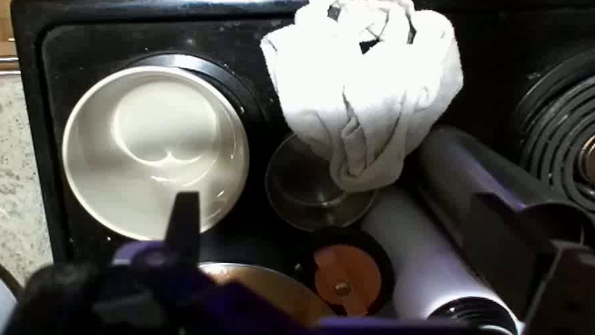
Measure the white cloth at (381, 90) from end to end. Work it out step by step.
Actual span ≈ 15.8 cm
Endpoints: (303, 6), (424, 137)
Span in pixels = √((424 − 303)² + (137 − 6)²) = 178 px
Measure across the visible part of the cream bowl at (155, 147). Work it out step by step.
Actual span ≈ 15.6 cm
Endpoints: (62, 167), (245, 135)
Span in pixels = √((245 − 62)² + (167 − 135)²) = 186 px
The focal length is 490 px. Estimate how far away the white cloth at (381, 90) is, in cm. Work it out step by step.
Depth = focal length × actual span / span in pixels = 490 × 15.8 / 178 = 43.5 cm
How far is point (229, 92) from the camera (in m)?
0.49
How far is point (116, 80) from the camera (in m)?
0.40
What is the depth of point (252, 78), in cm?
48.3
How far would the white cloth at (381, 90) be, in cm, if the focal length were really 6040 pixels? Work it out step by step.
Depth = focal length × actual span / span in pixels = 6040 × 15.8 / 178 = 536.1 cm
